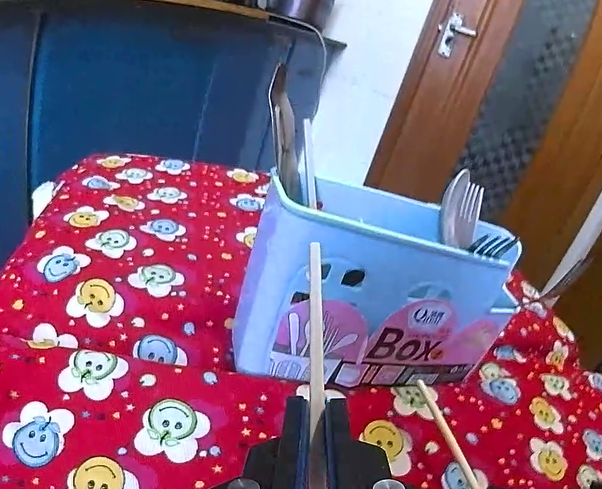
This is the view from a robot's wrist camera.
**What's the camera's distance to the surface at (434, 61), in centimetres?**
The camera is 133.7 centimetres from the surface at (434, 61).

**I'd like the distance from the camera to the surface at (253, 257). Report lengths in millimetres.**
Looks like 245 millimetres.

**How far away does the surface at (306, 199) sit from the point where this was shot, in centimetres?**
Close to 24.5 centimetres.

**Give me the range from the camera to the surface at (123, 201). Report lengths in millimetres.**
That's 371 millimetres.

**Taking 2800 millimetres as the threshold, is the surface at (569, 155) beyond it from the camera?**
no

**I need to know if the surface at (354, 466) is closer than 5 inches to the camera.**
yes

